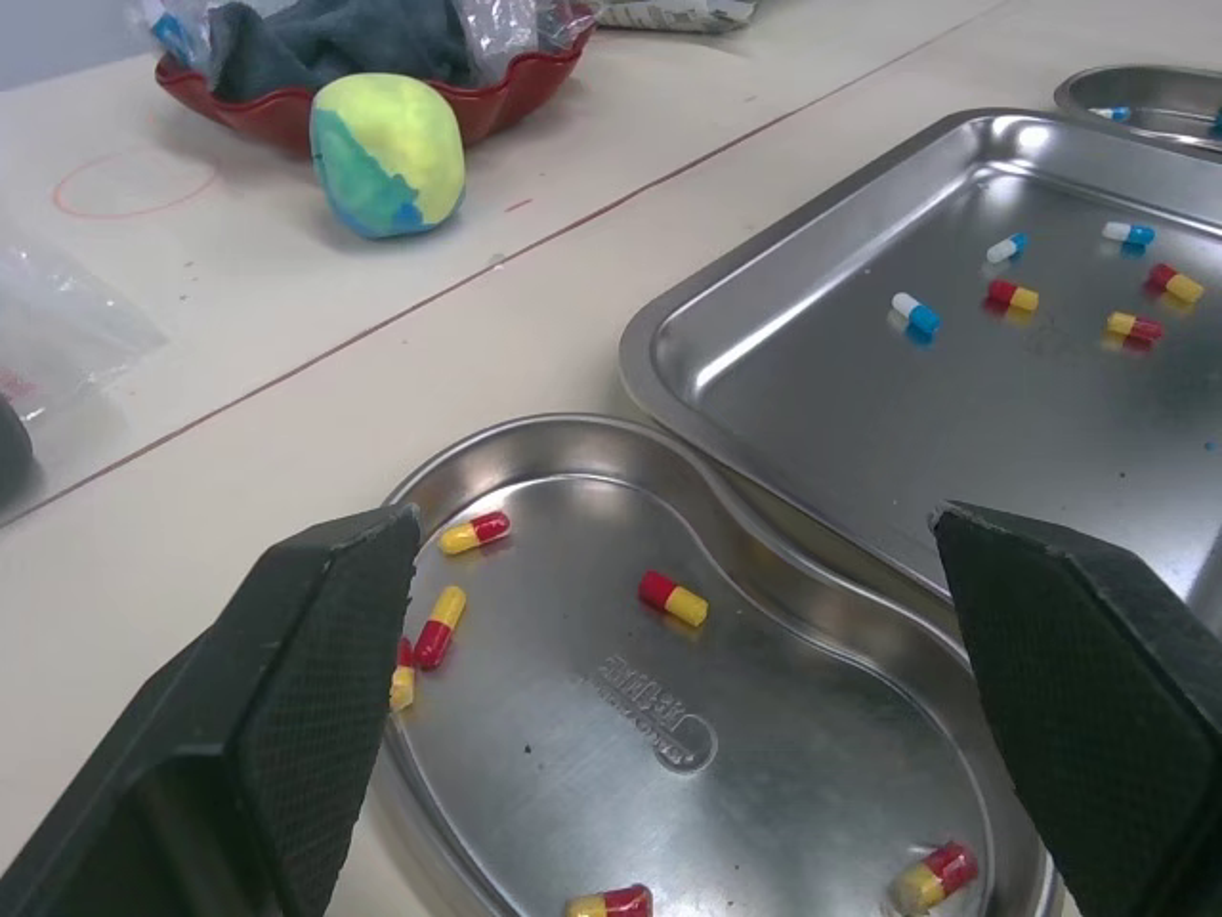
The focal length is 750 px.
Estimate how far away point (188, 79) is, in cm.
36.5
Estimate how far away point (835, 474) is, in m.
0.238
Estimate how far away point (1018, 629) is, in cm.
8.1
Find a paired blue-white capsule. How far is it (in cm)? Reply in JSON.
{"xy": [909, 306], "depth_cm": 29.3}
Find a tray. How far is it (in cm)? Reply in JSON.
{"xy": [766, 759], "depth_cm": 17.5}
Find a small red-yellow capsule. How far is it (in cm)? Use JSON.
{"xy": [489, 526], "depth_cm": 21.9}
